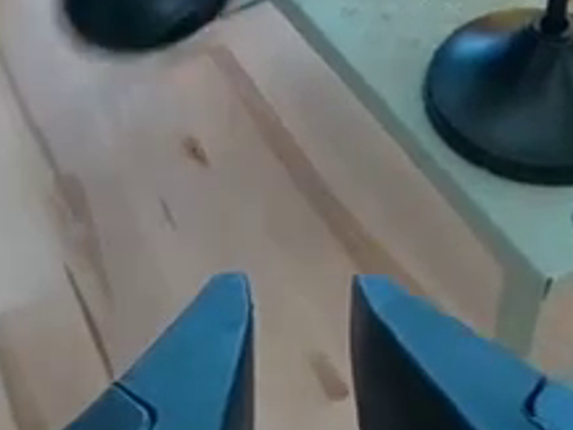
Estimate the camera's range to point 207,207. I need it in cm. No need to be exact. 43
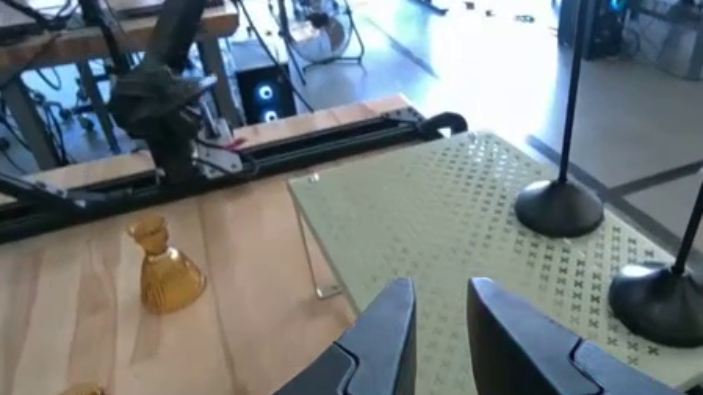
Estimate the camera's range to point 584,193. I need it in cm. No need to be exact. 38
